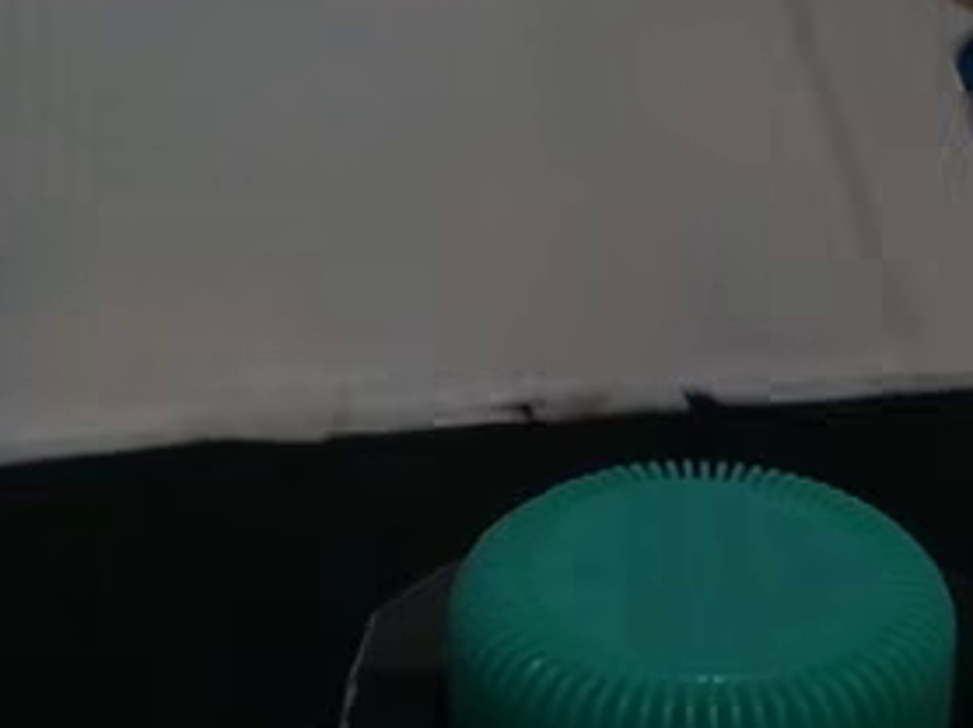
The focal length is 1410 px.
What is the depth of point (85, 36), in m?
0.83
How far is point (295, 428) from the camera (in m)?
0.68
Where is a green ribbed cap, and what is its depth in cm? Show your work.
Pixel: (698, 649)
Endpoints: (453, 715), (946, 715)
Size in the image = 946 - 453 = 493 px
Physical size ≈ 2.5 cm
Distance = focal length · physical size / size in the image = 1410 · 2.5 / 493 = 7.2 cm
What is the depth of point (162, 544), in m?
0.63
